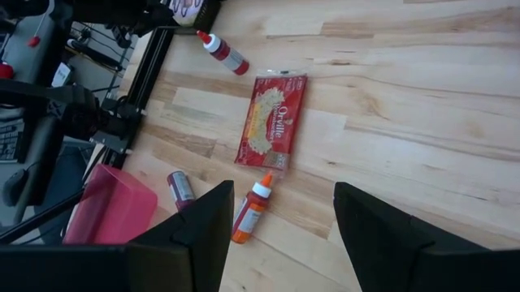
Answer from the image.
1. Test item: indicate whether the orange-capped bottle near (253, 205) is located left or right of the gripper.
left
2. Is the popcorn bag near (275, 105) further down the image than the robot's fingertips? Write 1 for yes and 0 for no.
0
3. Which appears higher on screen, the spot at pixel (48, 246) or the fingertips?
the fingertips
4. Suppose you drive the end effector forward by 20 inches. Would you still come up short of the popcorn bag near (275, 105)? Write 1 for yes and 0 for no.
0
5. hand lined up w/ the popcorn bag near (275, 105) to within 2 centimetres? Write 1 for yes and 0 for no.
0
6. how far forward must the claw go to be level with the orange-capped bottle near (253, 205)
10 inches
